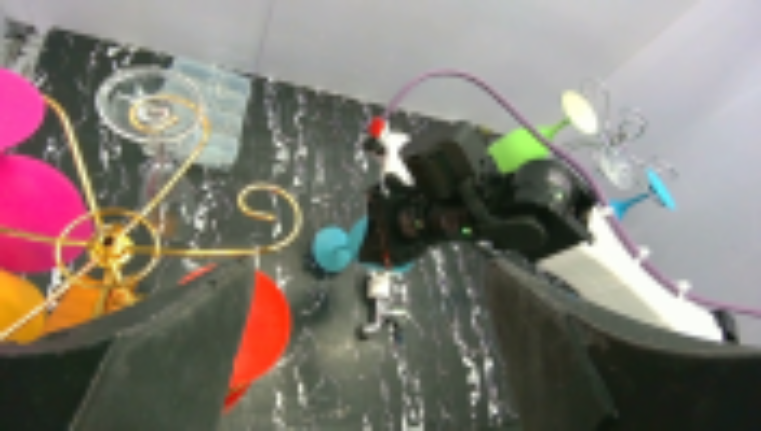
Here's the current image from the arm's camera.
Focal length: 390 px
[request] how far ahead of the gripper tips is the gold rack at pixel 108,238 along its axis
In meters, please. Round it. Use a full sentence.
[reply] The approach depth from the fingertips to the gold rack at pixel 108,238 is about 0.07 m.
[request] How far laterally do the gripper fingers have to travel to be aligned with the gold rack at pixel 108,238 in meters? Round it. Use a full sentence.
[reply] Measured sideways from the fingers, the position of the gold rack at pixel 108,238 is 0.17 m to the left.
